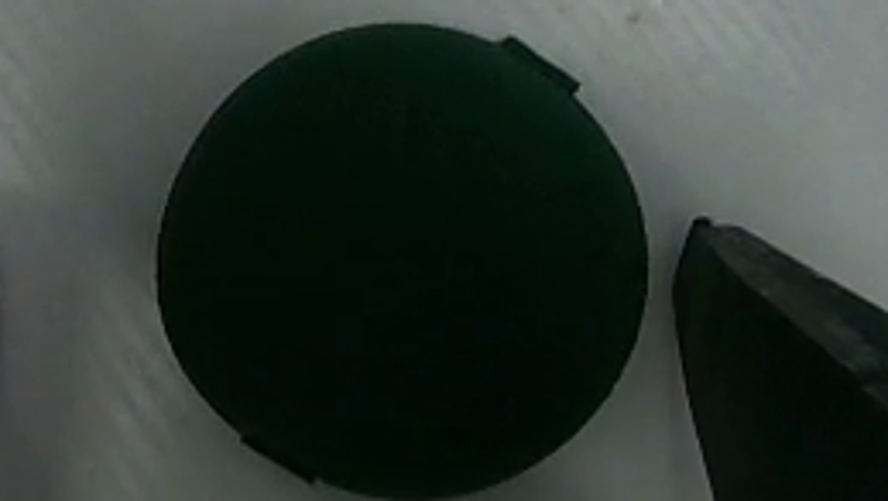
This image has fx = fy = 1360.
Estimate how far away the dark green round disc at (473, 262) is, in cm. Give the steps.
Real size ≈ 5.2 cm
Opposite edges: (159, 262), (646, 262)
Apparent size = 646 - 159 = 487 px
Depth = focal length · real size / apparent size = 1360 · 5.2 / 487 = 14.5 cm
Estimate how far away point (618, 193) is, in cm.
14.1
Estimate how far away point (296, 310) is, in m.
0.145
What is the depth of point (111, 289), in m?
0.151
